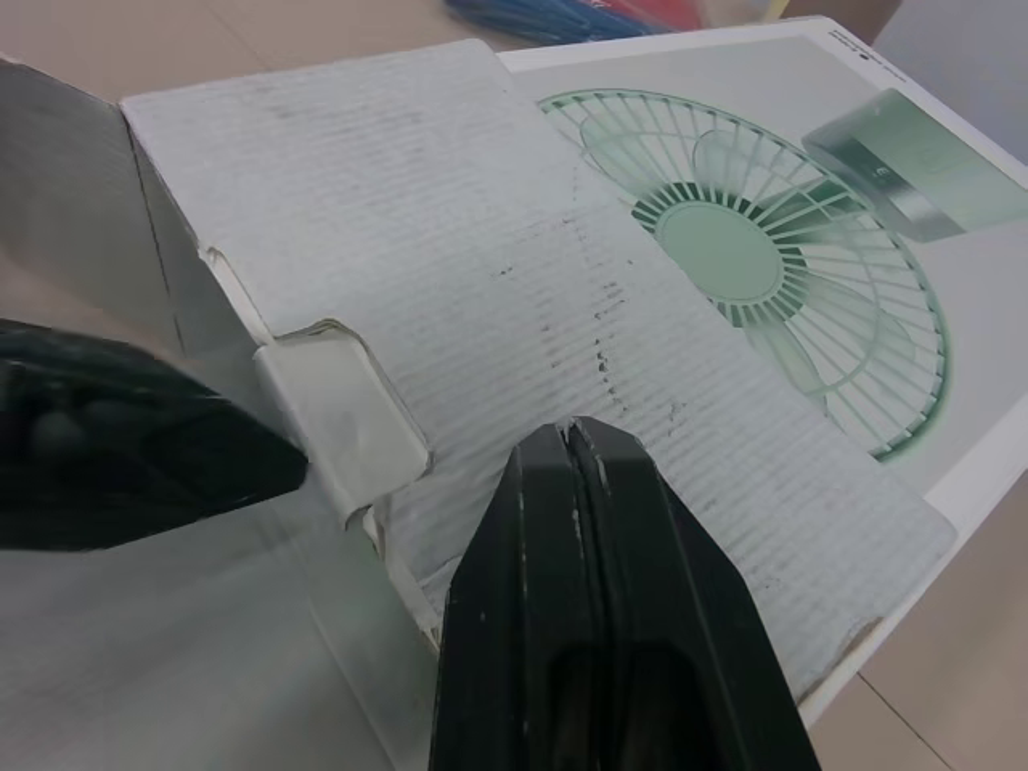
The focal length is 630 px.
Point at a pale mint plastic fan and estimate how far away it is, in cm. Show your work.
Position in the image: (787, 249)
Endpoints: (627, 90), (938, 402)
Apparent size = √((938 - 627)² + (402 - 90)²) = 441 px
Actual size ≈ 10.3 cm
Distance from the camera = focal length · actual size / apparent size = 630 · 10.3 / 441 = 14.7 cm
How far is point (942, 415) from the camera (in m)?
0.127
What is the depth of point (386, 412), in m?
0.097
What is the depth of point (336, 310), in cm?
10.5
